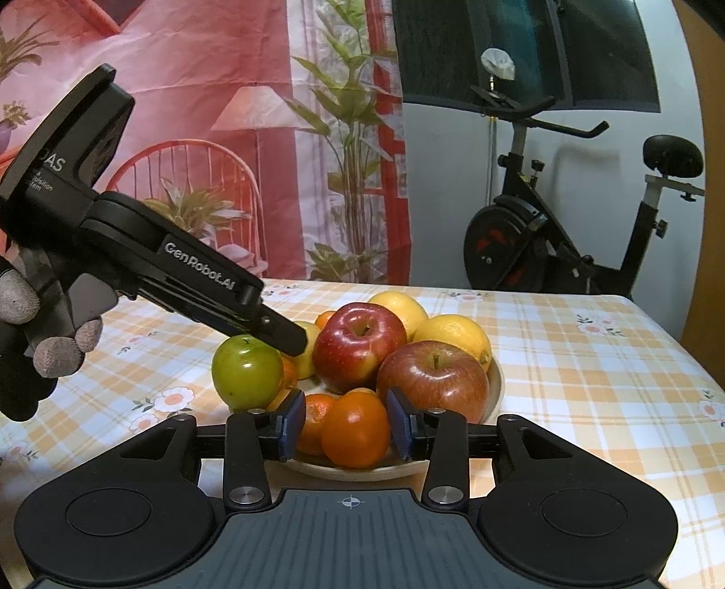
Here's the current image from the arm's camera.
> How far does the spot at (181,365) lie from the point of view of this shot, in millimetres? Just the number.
311
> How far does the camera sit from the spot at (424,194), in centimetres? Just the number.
143.4
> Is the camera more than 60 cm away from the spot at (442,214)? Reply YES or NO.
YES
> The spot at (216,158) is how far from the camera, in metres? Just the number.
0.699
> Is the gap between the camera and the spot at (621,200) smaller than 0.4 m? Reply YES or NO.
NO
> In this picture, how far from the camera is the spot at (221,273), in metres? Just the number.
0.133
